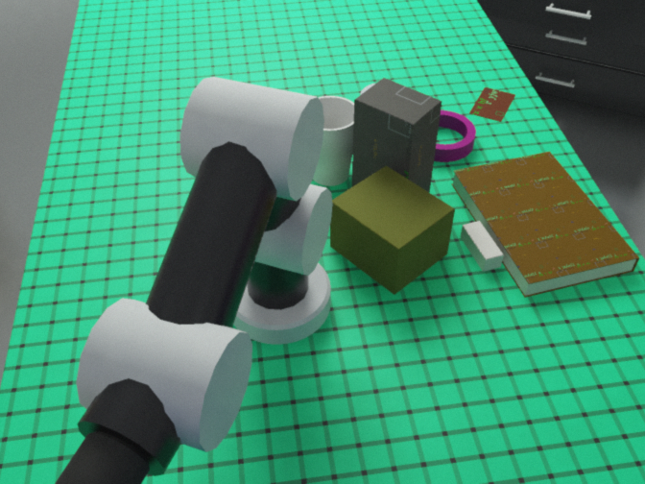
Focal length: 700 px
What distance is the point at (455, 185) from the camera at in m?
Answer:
approx. 1.013 m
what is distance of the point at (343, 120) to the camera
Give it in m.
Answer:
approx. 1.008 m
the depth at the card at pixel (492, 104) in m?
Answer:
approx. 1.163 m
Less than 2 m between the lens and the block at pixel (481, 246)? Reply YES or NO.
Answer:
YES
